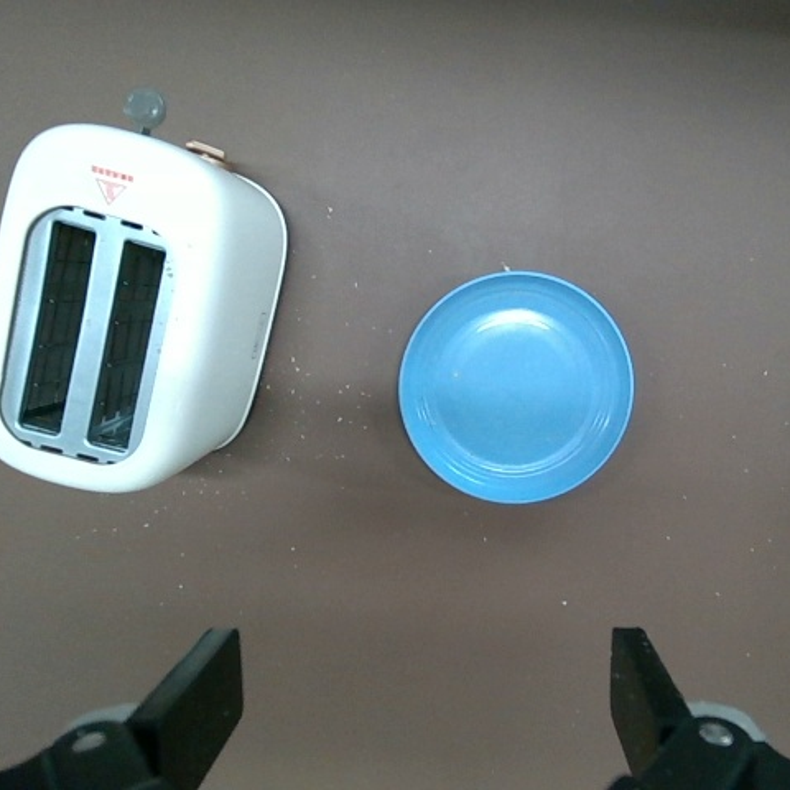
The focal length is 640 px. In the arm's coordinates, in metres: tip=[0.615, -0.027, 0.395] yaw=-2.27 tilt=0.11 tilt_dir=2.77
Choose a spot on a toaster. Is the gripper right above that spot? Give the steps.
Toaster: at (127, 297)
Going straight down, the gripper lands at: (439, 388)
Offset right in the picture ≈ -0.188 m
Offset up in the picture ≈ 0.086 m
Picture right, in the arm's axes = (cos(yaw), sin(yaw)) = (cos(-2.27), sin(-2.27)) = (-0.644, -0.765)
Picture up, in the arm's axes = (-sin(yaw), cos(yaw)) = (0.765, -0.644)
Move = offset right · picture right + offset up · picture up = -0.188 · (-0.644, -0.765) + 0.086 · (0.765, -0.644) = (0.187, 0.088) m
Target = tip + move = (0.615, -0.027) + (0.187, 0.088) = (0.802, 0.061) m
Length of the move = √(0.187² + 0.088²) = 0.207 m
Lined up (within 0.02 m)? 0.207 ≥ 0.02, so no
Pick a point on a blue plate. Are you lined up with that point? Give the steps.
Blue plate: at (515, 371)
Going straight down, the gripper lands at: (439, 388)
Offset right in the picture ≈ 0.066 m
Offset up in the picture ≈ 0.013 m
Picture right, in the arm's axes = (cos(yaw), sin(yaw)) = (cos(-2.27), sin(-2.27)) = (-0.644, -0.765)
Picture up, in the arm's axes = (-sin(yaw), cos(yaw)) = (0.765, -0.644)
Move = offset right · picture right + offset up · picture up = 0.066 · (-0.644, -0.765) + 0.013 · (0.765, -0.644) = (-0.033, -0.059) m
Target = tip + move = (0.615, -0.027) + (-0.033, -0.059) = (0.582, -0.086) m
Length of the move = √((-0.033)² + (-0.059)²) = 0.068 m
Lined up (within 0.02 m)? 0.068 ≥ 0.02, so no
